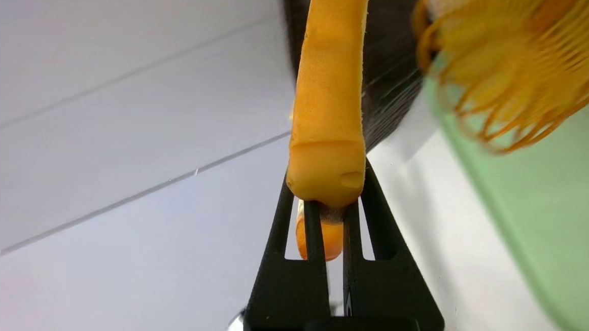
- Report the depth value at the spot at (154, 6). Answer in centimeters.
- 34.1 centimeters
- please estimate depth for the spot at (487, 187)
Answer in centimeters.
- 31.4 centimeters
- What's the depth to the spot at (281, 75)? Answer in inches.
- 22.3 inches
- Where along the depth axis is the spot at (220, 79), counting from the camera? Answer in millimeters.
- 506 millimeters
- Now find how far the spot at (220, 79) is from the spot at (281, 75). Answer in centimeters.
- 11.1 centimeters
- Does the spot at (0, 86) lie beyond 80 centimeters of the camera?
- No
